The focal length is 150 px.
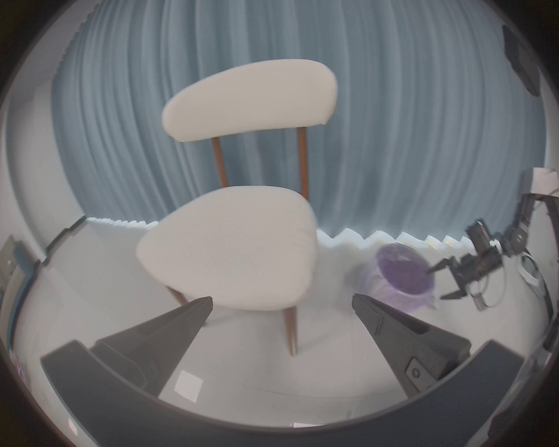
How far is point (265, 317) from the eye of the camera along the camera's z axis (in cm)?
53.9

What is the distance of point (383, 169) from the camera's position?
56.4 cm

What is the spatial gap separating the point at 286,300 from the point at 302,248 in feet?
0.29

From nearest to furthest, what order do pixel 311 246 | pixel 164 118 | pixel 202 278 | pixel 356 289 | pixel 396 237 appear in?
pixel 202 278
pixel 311 246
pixel 164 118
pixel 356 289
pixel 396 237

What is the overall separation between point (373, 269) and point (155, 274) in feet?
1.81

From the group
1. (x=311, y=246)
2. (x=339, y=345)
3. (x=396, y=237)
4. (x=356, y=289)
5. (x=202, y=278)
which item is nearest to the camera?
(x=202, y=278)

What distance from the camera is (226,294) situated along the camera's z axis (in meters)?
0.19

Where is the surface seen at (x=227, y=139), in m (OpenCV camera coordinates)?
(-0.230, -0.371, 0.583)

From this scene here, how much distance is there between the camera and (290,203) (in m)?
0.36

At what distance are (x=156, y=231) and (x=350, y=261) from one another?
80.7 centimetres

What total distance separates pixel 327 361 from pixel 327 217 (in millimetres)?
649

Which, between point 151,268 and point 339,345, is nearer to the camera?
point 151,268

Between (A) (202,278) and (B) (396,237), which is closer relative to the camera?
(A) (202,278)

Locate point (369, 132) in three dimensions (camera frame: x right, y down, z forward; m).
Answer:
(0.387, -0.399, 0.533)

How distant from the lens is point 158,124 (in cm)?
58.5

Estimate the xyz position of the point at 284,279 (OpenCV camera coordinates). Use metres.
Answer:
(0.005, 0.077, 0.203)

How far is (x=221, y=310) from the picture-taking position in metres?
0.57

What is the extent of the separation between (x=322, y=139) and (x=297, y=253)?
0.60 metres

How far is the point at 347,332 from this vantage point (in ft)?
1.51

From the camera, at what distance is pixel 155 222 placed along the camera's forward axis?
1.00 m

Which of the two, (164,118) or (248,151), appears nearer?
(164,118)

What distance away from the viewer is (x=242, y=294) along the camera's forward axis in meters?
0.19

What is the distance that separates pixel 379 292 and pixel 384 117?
2.113 feet
